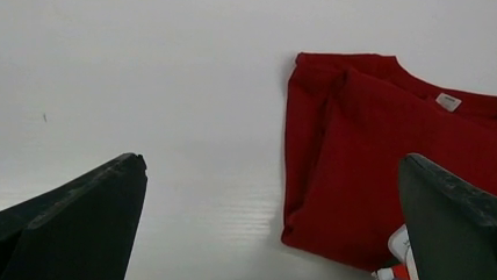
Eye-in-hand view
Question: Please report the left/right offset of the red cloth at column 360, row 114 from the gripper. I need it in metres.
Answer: right 0.075 meters

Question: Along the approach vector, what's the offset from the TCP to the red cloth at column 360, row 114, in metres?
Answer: around 0.192 meters

